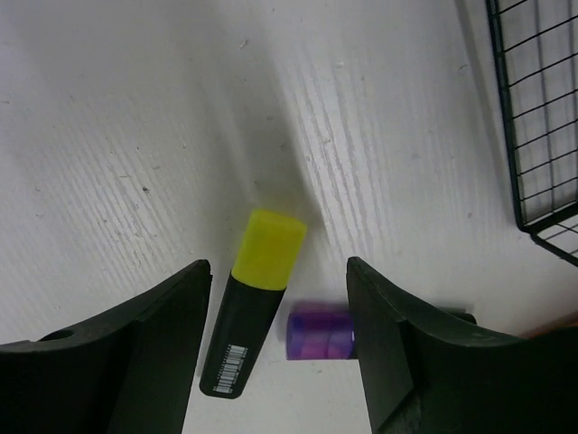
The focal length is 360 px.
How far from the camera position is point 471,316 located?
0.655 feet

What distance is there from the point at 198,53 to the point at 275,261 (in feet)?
0.295

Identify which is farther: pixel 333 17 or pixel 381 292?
pixel 333 17

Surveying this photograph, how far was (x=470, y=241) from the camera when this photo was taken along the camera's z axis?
0.607 feet

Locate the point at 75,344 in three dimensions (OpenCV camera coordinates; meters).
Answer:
(-0.039, 0.022, 0.063)

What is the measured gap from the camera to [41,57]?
0.132 metres

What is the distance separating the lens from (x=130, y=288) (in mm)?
170

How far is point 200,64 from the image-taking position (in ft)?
0.457

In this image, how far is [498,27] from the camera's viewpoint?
0.148m

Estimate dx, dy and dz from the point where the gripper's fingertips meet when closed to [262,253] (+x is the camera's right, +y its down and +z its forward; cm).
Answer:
(-0.7, -0.5, 0.6)

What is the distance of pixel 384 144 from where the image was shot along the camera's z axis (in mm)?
160

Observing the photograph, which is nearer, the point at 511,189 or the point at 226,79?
the point at 226,79

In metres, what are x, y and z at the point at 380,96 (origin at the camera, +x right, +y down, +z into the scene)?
(0.038, -0.053, 0.152)

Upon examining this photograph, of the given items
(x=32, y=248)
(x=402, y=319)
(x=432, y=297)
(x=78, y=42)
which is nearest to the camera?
(x=402, y=319)

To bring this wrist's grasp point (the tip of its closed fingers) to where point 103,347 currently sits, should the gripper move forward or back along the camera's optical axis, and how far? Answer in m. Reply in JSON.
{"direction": "back", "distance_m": 0.084}

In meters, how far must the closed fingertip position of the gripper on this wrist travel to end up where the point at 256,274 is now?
0.014

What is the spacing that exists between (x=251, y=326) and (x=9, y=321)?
0.380 feet

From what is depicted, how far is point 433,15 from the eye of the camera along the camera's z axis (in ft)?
0.470

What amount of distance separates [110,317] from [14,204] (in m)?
0.102

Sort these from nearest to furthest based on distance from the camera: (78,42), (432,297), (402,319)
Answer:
1. (402,319)
2. (78,42)
3. (432,297)

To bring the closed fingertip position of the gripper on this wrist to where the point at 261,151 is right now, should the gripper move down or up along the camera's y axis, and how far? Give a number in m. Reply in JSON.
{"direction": "up", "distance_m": 0.049}

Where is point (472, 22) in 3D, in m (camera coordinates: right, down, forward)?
(0.075, -0.082, 0.146)

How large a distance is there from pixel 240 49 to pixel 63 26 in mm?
64

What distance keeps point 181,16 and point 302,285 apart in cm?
12.9

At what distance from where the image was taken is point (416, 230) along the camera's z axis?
0.585 feet

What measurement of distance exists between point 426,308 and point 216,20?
0.409ft

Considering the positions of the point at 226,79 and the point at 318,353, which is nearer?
the point at 226,79
